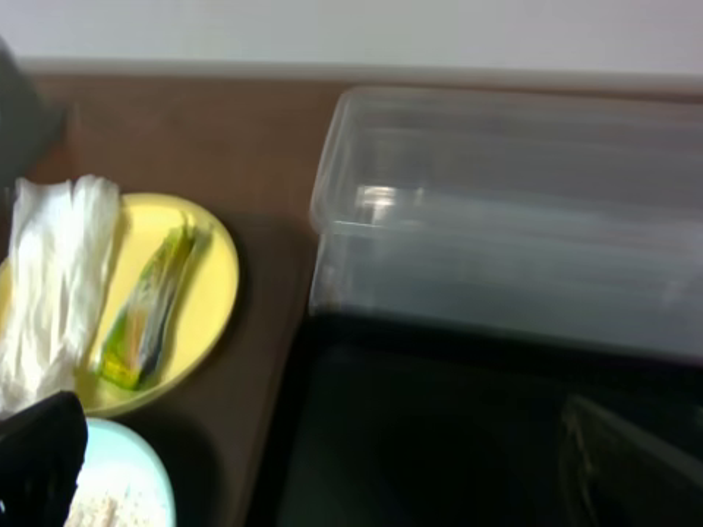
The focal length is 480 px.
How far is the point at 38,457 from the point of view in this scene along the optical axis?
7.8 cm

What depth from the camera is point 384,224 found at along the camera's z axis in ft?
1.250

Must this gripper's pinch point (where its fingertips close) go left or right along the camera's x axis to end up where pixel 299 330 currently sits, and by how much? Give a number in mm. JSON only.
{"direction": "left", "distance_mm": 25}

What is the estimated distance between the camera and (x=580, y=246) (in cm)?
35.4

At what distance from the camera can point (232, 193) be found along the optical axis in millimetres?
417

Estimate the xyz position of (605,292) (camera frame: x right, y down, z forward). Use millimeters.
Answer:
(169, 19, 332)

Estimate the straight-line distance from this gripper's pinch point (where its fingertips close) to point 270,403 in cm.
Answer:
21.3

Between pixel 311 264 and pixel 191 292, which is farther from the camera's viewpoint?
pixel 311 264

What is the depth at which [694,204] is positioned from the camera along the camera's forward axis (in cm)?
36.5

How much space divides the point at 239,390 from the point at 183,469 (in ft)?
0.184

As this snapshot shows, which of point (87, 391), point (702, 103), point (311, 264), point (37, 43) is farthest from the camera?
point (37, 43)

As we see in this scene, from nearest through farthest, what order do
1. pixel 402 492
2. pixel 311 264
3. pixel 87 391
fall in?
pixel 402 492, pixel 87 391, pixel 311 264

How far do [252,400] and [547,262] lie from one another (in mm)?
223

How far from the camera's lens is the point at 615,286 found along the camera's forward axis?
0.335 m

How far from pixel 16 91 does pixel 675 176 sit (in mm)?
553

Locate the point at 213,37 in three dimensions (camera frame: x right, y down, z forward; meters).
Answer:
(-0.157, -0.257, 0.525)

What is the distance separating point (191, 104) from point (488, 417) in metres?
0.425

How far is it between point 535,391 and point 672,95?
393 millimetres

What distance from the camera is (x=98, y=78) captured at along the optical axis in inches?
21.18

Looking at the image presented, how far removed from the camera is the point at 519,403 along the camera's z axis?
30.2 cm

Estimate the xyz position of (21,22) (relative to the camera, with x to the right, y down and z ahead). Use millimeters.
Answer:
(-388, -283, 522)

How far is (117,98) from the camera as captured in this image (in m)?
0.512

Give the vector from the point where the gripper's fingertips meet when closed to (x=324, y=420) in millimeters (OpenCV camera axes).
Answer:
(-9, 63, 198)

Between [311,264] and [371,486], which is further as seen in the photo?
[311,264]

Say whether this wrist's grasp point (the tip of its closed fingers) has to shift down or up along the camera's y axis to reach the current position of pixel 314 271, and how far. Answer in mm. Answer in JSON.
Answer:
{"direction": "up", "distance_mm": 28}

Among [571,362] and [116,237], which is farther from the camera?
[116,237]

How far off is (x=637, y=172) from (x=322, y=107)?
29.3 cm
